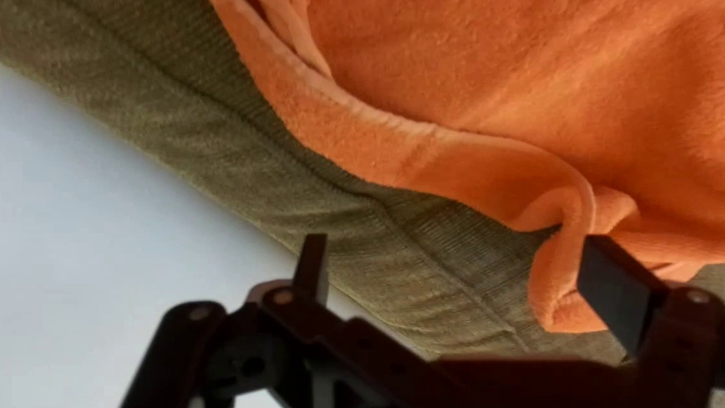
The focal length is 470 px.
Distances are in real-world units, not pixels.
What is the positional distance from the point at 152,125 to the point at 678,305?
27.8cm

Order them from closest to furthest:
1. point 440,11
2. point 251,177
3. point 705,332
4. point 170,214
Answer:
1. point 705,332
2. point 440,11
3. point 251,177
4. point 170,214

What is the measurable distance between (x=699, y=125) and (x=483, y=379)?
243 millimetres

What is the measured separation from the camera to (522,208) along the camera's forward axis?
0.300 meters

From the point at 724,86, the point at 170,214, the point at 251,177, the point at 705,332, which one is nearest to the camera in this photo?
the point at 705,332

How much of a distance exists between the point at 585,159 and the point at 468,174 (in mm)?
72

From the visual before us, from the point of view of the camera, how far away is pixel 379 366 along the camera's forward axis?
8.5 centimetres

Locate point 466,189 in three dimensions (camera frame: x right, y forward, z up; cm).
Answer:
(6.5, 29.1, 0.9)

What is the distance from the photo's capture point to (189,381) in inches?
3.42

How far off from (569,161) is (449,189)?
0.242ft

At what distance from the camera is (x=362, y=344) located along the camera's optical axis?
0.091 metres

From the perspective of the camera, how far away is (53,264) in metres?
0.332

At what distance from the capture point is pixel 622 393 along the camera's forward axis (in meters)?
0.077

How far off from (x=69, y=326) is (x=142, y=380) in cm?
31.6

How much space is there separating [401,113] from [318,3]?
0.221 feet

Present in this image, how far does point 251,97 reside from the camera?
0.878 ft

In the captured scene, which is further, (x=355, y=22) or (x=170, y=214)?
(x=170, y=214)

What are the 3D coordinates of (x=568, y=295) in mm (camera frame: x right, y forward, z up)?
(124, 282, -55)

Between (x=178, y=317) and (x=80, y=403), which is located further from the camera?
(x=80, y=403)

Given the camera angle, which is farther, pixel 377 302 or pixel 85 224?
pixel 377 302

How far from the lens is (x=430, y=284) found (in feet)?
1.197

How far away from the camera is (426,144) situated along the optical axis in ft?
0.823

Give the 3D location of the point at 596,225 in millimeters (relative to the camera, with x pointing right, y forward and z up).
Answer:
(138, 277, -12)
